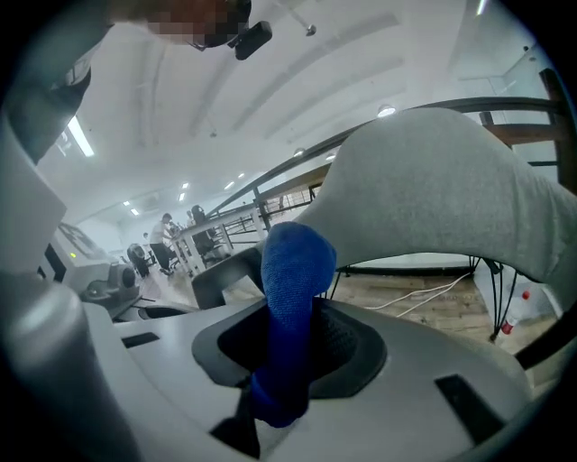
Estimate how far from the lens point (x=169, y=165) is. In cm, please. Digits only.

263.2

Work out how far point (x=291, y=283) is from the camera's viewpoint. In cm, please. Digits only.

9.0

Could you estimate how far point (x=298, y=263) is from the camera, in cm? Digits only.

9.8

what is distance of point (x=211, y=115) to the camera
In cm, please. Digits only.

254.3

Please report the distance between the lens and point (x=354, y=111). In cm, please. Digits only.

345.1

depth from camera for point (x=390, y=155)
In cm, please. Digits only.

18.3

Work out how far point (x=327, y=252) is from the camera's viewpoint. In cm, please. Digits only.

10.8

